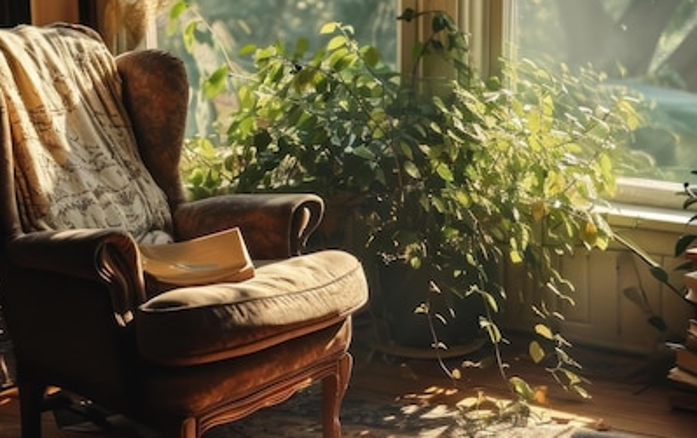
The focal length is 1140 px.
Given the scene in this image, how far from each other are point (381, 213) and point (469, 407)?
1.99 feet

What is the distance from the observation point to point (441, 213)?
3289mm

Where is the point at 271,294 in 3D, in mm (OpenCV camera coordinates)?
(-170, 165, 2519)

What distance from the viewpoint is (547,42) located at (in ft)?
12.0

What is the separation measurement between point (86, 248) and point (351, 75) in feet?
4.28

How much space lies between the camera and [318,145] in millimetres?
3302

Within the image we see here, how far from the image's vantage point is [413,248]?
3.26 m

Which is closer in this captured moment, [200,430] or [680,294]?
[200,430]

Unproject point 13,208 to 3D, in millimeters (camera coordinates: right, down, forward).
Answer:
(-786, -24, 2651)

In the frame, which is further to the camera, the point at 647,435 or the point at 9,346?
the point at 9,346

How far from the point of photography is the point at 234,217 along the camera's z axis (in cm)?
301

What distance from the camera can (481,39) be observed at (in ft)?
12.0

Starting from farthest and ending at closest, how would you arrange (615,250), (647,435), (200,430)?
(615,250) > (647,435) > (200,430)

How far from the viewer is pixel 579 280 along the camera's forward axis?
361 centimetres

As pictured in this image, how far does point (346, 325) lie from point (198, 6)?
1.71m

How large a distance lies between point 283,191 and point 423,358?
26.3 inches

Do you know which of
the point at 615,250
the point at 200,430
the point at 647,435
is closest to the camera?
the point at 200,430

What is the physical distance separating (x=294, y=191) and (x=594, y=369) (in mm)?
1038

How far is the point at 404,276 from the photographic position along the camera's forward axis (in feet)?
11.4

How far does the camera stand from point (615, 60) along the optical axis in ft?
11.8

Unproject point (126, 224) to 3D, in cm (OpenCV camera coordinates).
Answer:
(-58, 1, 297)

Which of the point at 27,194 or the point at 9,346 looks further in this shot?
the point at 9,346

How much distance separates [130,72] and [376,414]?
1166 mm
